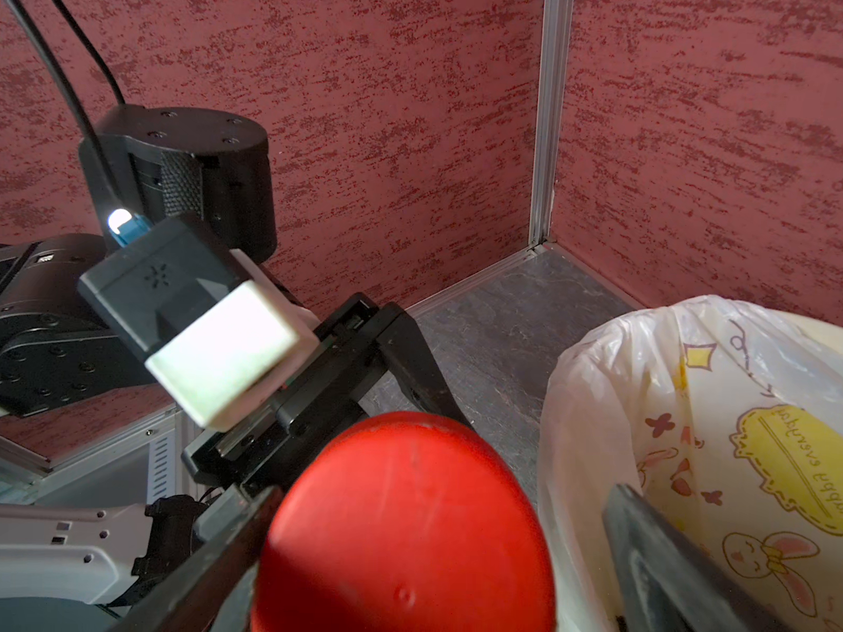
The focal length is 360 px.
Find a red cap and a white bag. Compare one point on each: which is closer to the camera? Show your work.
Red cap: at (404, 541), depth ≈ 7.8 cm
White bag: at (699, 404), depth ≈ 26.9 cm
Comparison: 7.8 < 26.9
Closer to the camera: red cap
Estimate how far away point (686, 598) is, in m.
0.071
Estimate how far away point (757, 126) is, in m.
0.415
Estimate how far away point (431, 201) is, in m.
0.668
